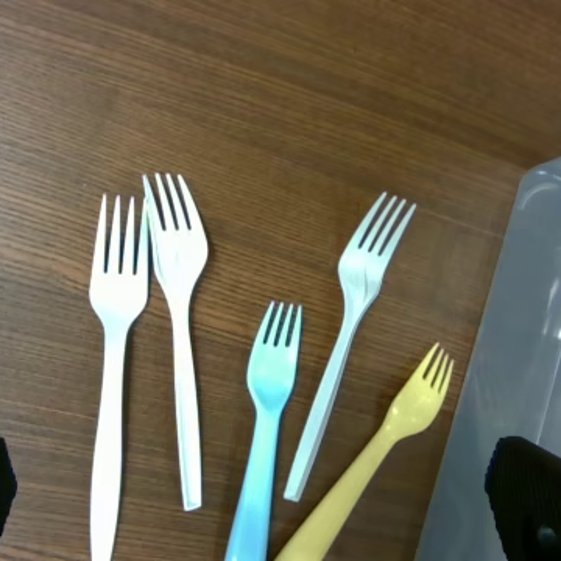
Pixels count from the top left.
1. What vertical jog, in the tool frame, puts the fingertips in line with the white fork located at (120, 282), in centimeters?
The up/down offset of the white fork located at (120, 282) from the tool axis, in the gripper's own frame, is 3.5 centimeters down.
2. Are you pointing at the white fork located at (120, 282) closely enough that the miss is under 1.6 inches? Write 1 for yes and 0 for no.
0
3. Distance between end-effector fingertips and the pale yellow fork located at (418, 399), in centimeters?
I'd put it at 20.1 centimeters.
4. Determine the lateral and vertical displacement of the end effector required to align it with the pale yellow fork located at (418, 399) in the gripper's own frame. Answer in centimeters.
Move the gripper 8.9 centimeters right and 10.5 centimeters down.
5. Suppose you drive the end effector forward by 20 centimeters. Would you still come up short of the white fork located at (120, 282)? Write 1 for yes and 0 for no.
0
